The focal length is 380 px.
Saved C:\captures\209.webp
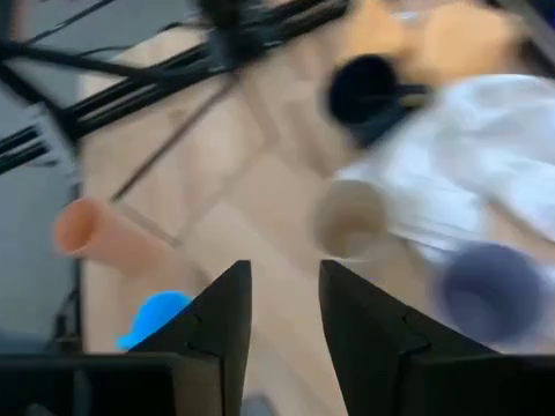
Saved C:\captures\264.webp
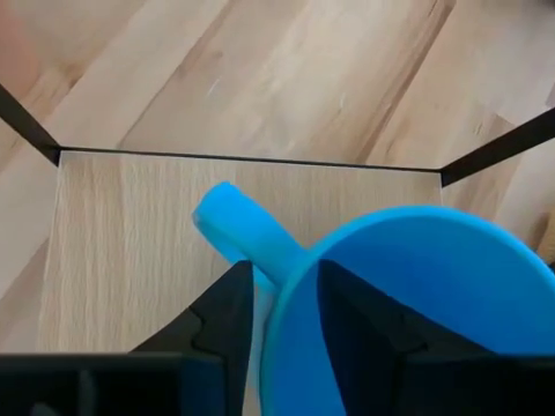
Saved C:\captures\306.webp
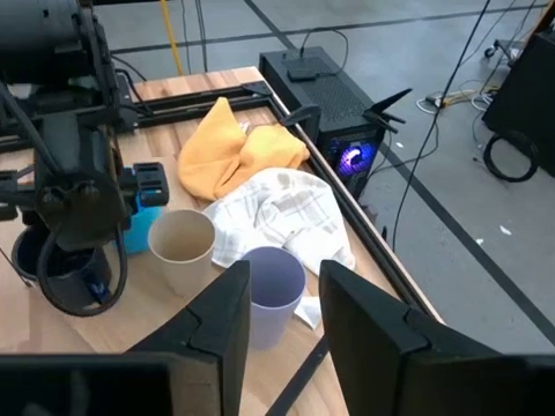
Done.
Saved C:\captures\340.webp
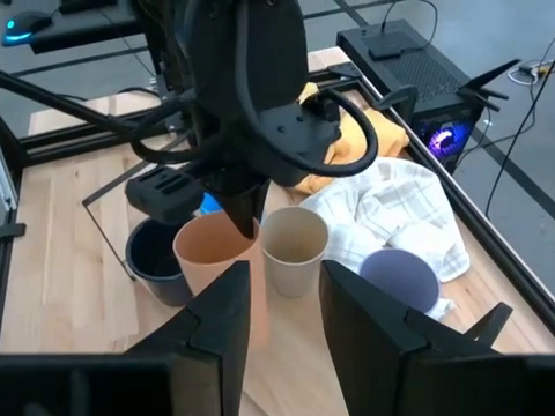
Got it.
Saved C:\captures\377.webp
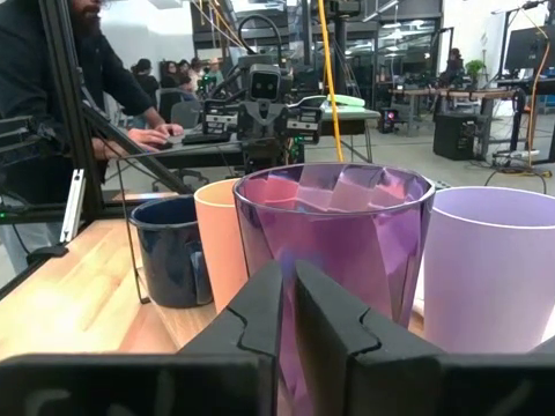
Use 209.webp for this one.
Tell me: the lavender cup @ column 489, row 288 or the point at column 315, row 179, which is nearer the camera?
The lavender cup @ column 489, row 288, by the look of it.
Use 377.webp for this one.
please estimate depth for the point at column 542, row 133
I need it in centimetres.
473.0 cm.
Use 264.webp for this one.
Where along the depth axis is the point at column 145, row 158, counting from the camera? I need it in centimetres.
18.5 cm.
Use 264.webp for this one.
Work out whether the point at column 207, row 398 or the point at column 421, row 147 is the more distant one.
It would be the point at column 421, row 147.
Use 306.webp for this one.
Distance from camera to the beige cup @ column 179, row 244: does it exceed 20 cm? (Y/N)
Y.
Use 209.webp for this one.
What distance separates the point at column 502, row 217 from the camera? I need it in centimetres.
The camera is 45.7 cm from the point at column 502, row 217.
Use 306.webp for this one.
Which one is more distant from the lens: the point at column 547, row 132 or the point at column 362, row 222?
The farther one is the point at column 547, row 132.
